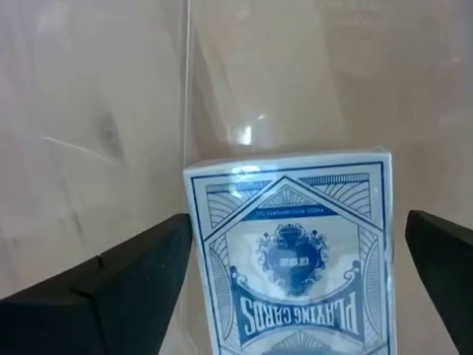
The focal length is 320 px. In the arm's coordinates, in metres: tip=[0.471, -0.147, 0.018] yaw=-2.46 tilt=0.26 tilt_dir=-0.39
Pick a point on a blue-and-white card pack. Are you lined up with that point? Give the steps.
Blue-and-white card pack: at (292, 212)
Where the gripper would land: (307, 230)
Offset right in the image ≈ -0.005 m
Offset up in the image ≈ 0.007 m
Image right, in the arm's axes = (cos(yaw), sin(yaw)) = (cos(-2.46), sin(-2.46)) = (-0.777, -0.630)
Image up, in the arm's axes = (-sin(yaw), cos(yaw)) = (0.630, -0.777)
Move = offset right * image right + offset up * image up = -0.005 * (-0.777, -0.630) + 0.007 * (0.630, -0.777) = (0.008, -0.002) m
Target = tip + move = (0.471, -0.147) + (0.008, -0.002) = (0.479, -0.149) m
Distance to move = sqrt(0.008^2 + (-0.002)^2) = 0.008 m
Lined up (within 0.02 m)? 0.008 < 0.02, so yes
